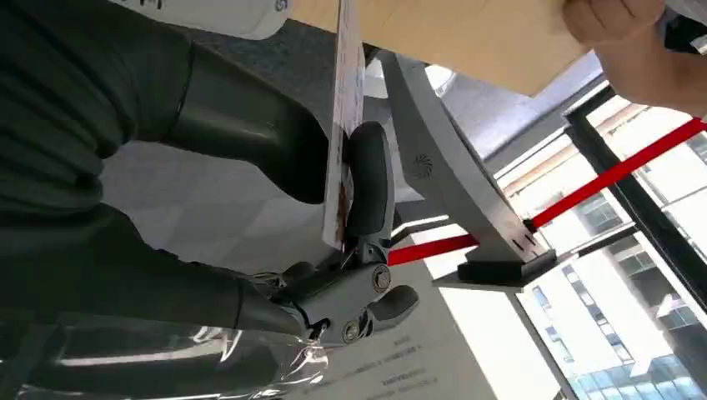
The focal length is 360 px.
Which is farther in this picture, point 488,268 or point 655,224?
point 655,224

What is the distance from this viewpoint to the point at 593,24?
434 mm

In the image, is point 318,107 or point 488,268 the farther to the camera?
point 318,107

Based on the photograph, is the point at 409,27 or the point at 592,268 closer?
the point at 409,27

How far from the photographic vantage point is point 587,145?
9.828 ft

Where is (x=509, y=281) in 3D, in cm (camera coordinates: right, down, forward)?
(45.5, 23.0, 105.2)

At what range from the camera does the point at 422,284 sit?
10.073 feet

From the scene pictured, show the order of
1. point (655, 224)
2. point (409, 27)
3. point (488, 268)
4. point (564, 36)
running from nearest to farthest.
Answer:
point (409, 27) < point (564, 36) < point (488, 268) < point (655, 224)

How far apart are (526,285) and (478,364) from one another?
2.057m

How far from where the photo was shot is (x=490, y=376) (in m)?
2.736

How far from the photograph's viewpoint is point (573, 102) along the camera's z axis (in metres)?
2.836

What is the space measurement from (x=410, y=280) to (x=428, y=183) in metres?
1.978

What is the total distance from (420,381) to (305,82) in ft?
8.783

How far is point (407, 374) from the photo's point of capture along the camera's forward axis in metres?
3.137

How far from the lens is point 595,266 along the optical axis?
3076mm

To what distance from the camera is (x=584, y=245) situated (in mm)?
3086

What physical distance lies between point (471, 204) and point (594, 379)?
2.958 metres

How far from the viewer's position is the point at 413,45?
36.3cm

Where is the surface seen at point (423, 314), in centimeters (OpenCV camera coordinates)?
(58.9, 95.0, 305.4)

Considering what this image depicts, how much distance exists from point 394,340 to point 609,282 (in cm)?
188.8

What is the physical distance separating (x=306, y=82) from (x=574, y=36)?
1.114 metres

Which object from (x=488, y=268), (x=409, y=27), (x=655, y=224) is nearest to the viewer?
(x=409, y=27)

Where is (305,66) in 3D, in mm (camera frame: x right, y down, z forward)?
(-184, -516, 1360)
